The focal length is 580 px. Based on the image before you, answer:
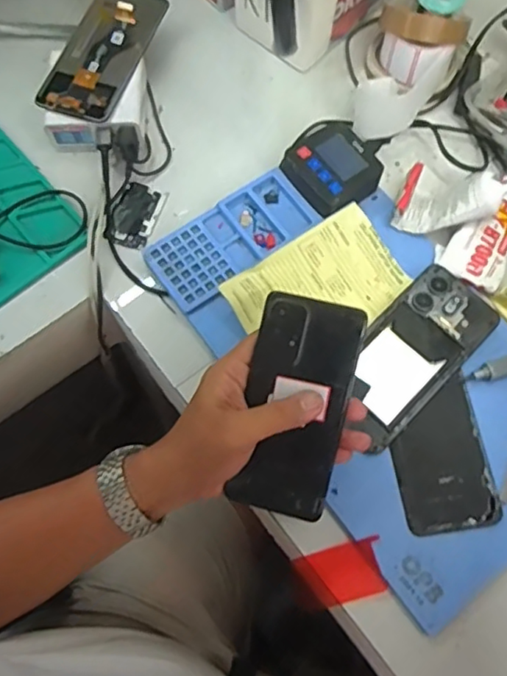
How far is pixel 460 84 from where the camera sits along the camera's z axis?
58.3 cm

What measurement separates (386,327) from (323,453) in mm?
131

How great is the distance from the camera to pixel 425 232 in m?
0.53

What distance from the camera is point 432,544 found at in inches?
17.30

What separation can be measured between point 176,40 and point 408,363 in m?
0.41

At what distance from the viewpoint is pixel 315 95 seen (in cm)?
59.8

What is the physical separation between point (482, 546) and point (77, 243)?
42.1 cm

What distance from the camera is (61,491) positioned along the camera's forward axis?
1.444 ft

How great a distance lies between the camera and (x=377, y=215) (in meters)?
0.54

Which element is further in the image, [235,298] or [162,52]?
[162,52]

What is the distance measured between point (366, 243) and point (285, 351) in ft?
0.51

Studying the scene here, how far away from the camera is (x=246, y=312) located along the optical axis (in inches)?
18.68

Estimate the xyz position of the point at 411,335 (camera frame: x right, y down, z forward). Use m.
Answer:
(0.131, -0.002, 0.484)

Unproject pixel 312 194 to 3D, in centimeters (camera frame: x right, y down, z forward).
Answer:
(5.1, -12.5, 51.2)

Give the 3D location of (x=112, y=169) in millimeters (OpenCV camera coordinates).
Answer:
(-132, -158, 550)

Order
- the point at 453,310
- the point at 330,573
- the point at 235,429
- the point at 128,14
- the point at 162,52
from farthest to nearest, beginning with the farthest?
the point at 162,52, the point at 128,14, the point at 453,310, the point at 330,573, the point at 235,429

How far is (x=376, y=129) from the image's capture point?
1.798 ft

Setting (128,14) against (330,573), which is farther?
(128,14)

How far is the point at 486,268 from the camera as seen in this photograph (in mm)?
510

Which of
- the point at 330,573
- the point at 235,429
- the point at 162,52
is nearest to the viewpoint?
the point at 235,429

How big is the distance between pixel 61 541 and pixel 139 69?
42.4cm

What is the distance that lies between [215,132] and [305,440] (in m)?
0.33

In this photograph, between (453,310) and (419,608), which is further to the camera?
(453,310)
